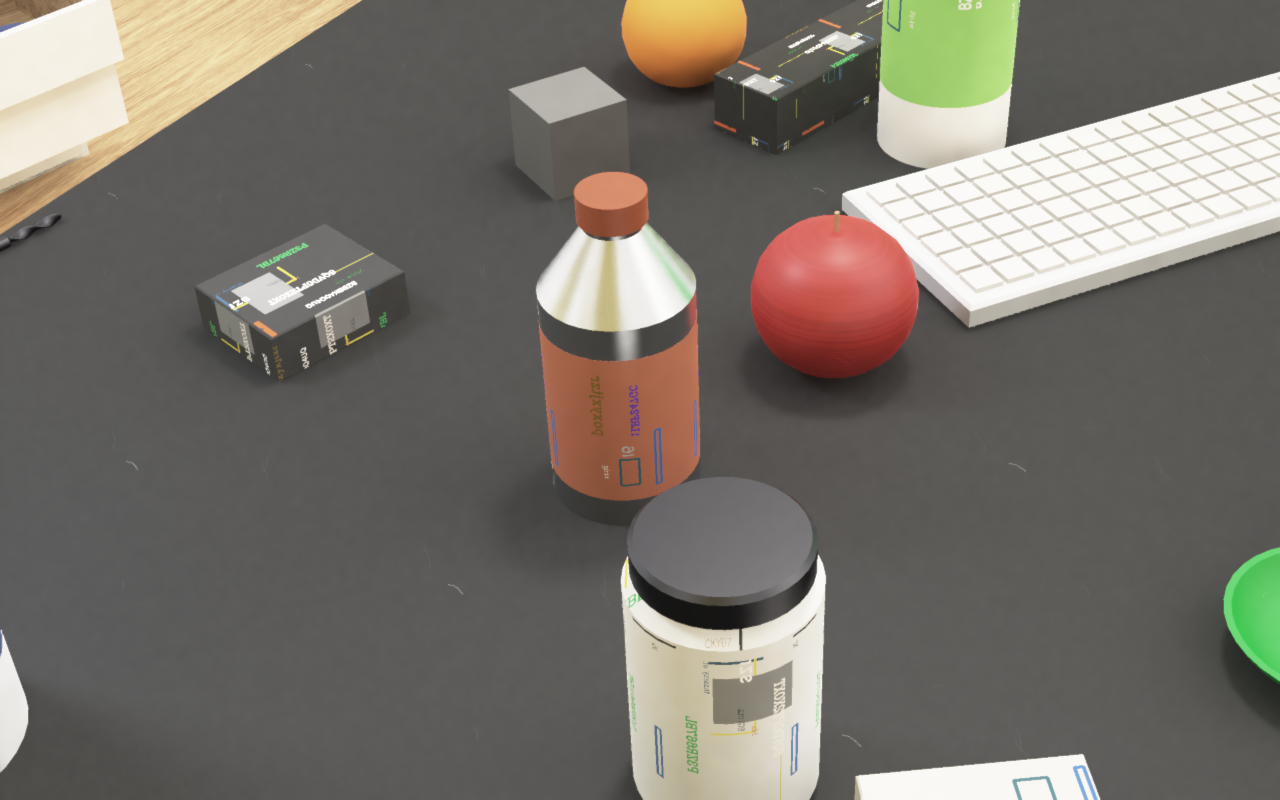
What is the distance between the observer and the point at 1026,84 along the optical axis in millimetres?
1096

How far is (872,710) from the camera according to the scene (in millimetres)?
688

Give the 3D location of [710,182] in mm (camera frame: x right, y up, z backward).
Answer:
(41, 126, -1016)

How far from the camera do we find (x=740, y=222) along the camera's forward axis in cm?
98.0

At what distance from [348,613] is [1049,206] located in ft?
1.47

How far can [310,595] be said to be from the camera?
0.75m

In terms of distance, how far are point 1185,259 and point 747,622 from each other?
0.46 metres

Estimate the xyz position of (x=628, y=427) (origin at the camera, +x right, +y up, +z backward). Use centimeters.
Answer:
(-0.5, -1.2, -74.7)

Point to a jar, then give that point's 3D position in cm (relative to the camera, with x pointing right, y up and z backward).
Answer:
[724,643], at (2.8, -8.0, -57.6)

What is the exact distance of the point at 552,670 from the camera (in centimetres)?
71.2

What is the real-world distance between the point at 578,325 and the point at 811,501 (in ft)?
0.48

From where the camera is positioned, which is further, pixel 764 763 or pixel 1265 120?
pixel 1265 120

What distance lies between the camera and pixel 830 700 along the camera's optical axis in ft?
2.27

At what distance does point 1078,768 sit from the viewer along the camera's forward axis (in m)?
0.62

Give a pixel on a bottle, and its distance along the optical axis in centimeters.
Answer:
[618,356], 72.4 centimeters

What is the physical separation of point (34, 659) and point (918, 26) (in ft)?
1.86

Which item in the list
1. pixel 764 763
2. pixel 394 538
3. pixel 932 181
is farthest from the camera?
pixel 932 181

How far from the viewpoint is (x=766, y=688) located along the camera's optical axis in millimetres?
590

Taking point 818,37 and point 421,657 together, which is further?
point 818,37
